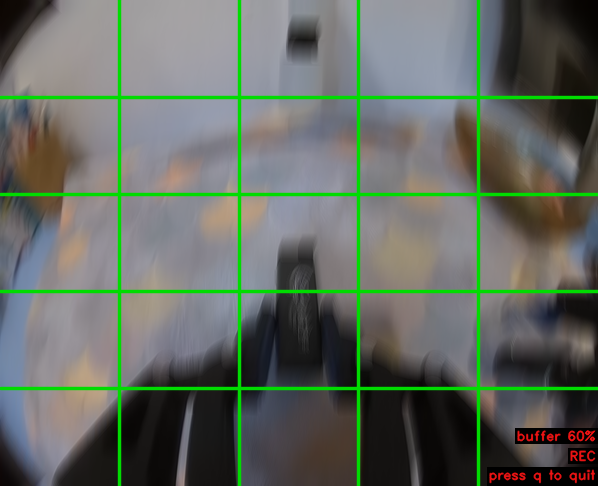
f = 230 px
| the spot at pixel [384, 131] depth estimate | 24 cm |
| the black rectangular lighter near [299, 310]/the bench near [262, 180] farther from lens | The bench |
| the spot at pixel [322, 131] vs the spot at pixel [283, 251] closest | The spot at pixel [283, 251] |
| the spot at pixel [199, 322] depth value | 13 cm |
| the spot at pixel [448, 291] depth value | 14 cm |
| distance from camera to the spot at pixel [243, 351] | 8 cm |
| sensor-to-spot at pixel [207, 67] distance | 21 cm |
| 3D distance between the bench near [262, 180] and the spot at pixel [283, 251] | 8 cm |
